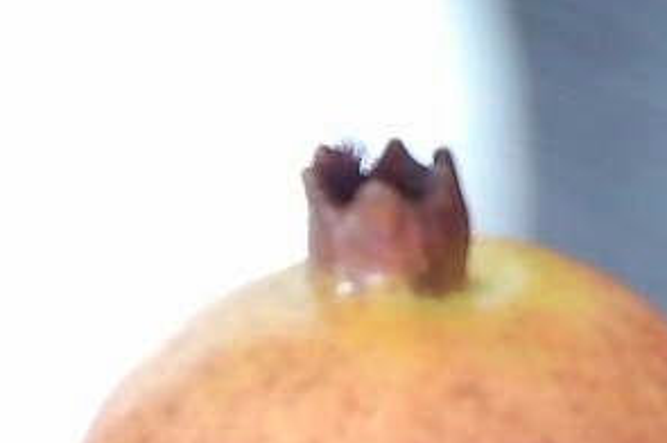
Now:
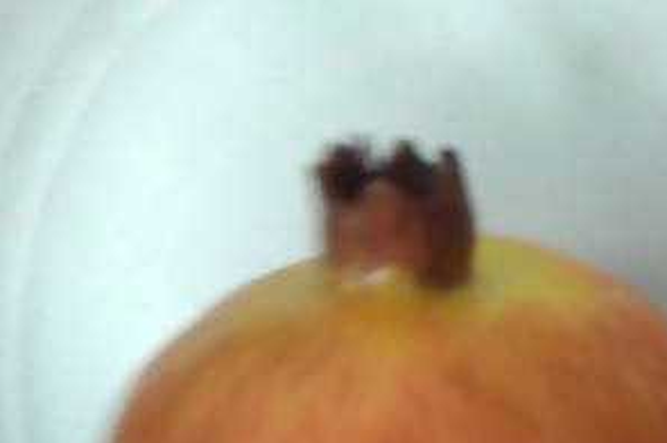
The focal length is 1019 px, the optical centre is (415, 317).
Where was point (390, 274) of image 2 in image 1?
moved
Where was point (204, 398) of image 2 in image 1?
moved
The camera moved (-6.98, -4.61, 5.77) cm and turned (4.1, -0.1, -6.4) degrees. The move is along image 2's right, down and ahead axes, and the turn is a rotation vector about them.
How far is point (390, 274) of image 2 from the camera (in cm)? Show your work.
Match in image 1: it moved, so can't triangulate
Estimated depth ≈ 9.8 cm
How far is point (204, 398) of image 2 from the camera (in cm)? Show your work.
Match in image 1: it moved, so can't triangulate
Estimated depth ≈ 9.6 cm
